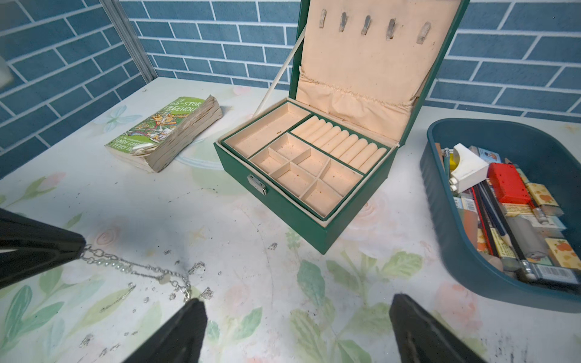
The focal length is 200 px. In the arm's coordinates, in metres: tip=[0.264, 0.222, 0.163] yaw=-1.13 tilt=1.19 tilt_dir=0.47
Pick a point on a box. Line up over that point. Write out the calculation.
Box: at (362, 78)
Where the gripper would land: (305, 347)
Offset right in the image ≈ 0.104 m
Offset up in the image ≈ 0.315 m
Image right, in the arm's axes = (cos(yaw), sin(yaw)) = (cos(-1.13), sin(-1.13)) = (0.427, -0.904)
Image up, in the arm's axes = (-sin(yaw), cos(yaw)) = (0.904, 0.427)
Move = offset right × image right + offset up × image up = 0.104 × (0.427, -0.904) + 0.315 × (0.904, 0.427) = (0.329, 0.040) m
Goal = tip + move = (0.264, 0.222) + (0.329, 0.040) = (0.593, 0.262) m
Length of the move = √(0.329² + 0.040²) = 0.331 m
Already lined up (within 0.02 m)? 0.331 ≥ 0.02, so no
